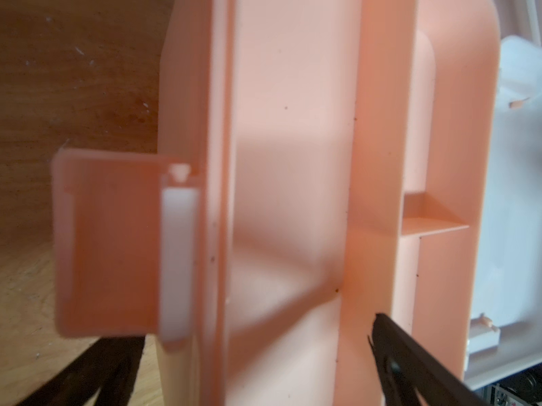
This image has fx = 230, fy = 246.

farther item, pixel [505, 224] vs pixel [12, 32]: pixel [505, 224]
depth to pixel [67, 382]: 6 cm
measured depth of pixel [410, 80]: 9 cm
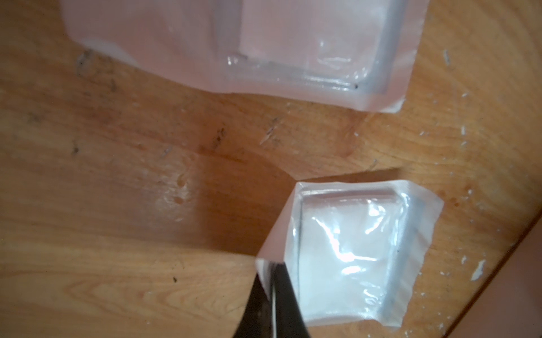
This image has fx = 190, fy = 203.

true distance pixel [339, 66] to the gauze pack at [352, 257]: 9 cm
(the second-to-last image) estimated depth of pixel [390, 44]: 9 cm
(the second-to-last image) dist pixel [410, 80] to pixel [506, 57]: 9 cm
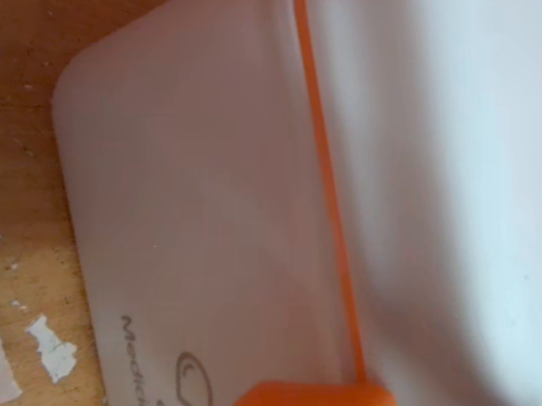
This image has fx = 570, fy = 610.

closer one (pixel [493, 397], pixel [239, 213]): pixel [493, 397]
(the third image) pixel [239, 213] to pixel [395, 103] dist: 5 cm
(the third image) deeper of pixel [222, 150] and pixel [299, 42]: pixel [222, 150]
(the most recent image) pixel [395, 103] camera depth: 9 cm
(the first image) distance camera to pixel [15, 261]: 12 cm
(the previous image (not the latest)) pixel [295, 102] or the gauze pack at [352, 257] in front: pixel [295, 102]
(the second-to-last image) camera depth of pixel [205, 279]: 10 cm
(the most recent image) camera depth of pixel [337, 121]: 10 cm
